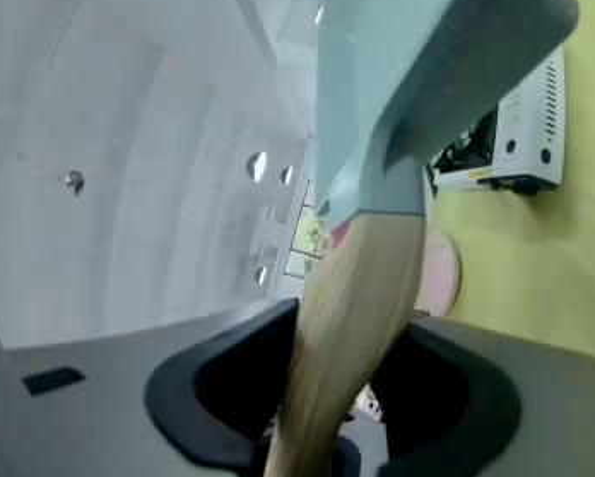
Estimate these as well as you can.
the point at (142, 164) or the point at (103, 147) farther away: the point at (142, 164)
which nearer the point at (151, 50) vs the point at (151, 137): the point at (151, 50)
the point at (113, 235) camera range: 3.41 m
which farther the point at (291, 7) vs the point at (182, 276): the point at (182, 276)
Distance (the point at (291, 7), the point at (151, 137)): 3.04 m
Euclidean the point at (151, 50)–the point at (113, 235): 2.57 m
